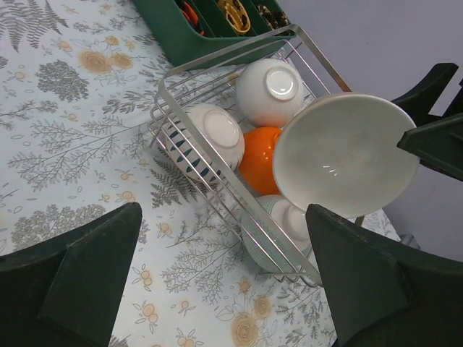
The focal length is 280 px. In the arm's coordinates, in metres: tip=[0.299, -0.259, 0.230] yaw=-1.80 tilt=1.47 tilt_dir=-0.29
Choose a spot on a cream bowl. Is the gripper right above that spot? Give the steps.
Cream bowl: pixel (214, 122)
Spot straight below the gripper: (113, 281)
Gap right in the image ≈ 0.061 m
Gap up in the image ≈ 0.185 m
Image right, in the arm's axes = (cos(yaw), sin(yaw)) = (cos(-1.80), sin(-1.80)) = (-0.227, -0.974)
Image up, in the arm's axes = (-sin(yaw), cos(yaw)) = (0.974, -0.227)
Move = gap right × image right + gap up × image up = 0.061 × (-0.227, -0.974) + 0.185 × (0.974, -0.227) = (0.166, -0.101) m
Target = tip + move = (0.299, -0.259) + (0.166, -0.101) = (0.465, -0.360) m
Distance to move = √(0.166² + (-0.101)²) = 0.194 m
Lined up (within 0.02 m)? 0.194 ≥ 0.02, so no
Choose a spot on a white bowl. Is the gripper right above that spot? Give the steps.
White bowl: pixel (340, 162)
Spot straight below the gripper: (113, 281)
Gap right in the image ≈ 0.128 m
Gap up in the image ≈ 0.085 m
Image right, in the arm's axes = (cos(yaw), sin(yaw)) = (cos(-1.80), sin(-1.80)) = (-0.227, -0.974)
Image up, in the arm's axes = (-sin(yaw), cos(yaw)) = (0.974, -0.227)
Move = gap right × image right + gap up × image up = 0.128 × (-0.227, -0.974) + 0.085 × (0.974, -0.227) = (0.054, -0.144) m
Target = tip + move = (0.299, -0.259) + (0.054, -0.144) = (0.353, -0.403) m
Distance to move = √(0.054² + (-0.144)²) = 0.154 m
Lined up (within 0.02 m)? 0.154 ≥ 0.02, so no
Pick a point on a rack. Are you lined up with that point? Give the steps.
Rack: pixel (182, 88)
Spot straight below the gripper: (113, 281)
Gap right in the image ≈ 0.040 m
Gap up in the image ≈ 0.308 m
Image right, in the arm's axes = (cos(yaw), sin(yaw)) = (cos(-1.80), sin(-1.80)) = (-0.227, -0.974)
Image up, in the arm's axes = (-sin(yaw), cos(yaw)) = (0.974, -0.227)
Move = gap right × image right + gap up × image up = 0.040 × (-0.227, -0.974) + 0.308 × (0.974, -0.227) = (0.291, -0.109) m
Target = tip + move = (0.299, -0.259) + (0.291, -0.109) = (0.590, -0.368) m
Distance to move = √(0.291² + (-0.109)²) = 0.311 m
Lined up (within 0.02 m)? 0.311 ≥ 0.02, so no
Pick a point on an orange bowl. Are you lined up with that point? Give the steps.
Orange bowl: pixel (256, 169)
Spot straight below the gripper: (113, 281)
Gap right in the image ≈ 0.150 m
Gap up in the image ≈ 0.164 m
Image right, in the arm's axes = (cos(yaw), sin(yaw)) = (cos(-1.80), sin(-1.80)) = (-0.227, -0.974)
Image up, in the arm's axes = (-sin(yaw), cos(yaw)) = (0.974, -0.227)
Move = gap right × image right + gap up × image up = 0.150 × (-0.227, -0.974) + 0.164 × (0.974, -0.227) = (0.126, -0.183) m
Target = tip + move = (0.299, -0.259) + (0.126, -0.183) = (0.425, -0.442) m
Distance to move = √(0.126² + (-0.183)²) = 0.222 m
Lined up (within 0.02 m)? 0.222 ≥ 0.02, so no
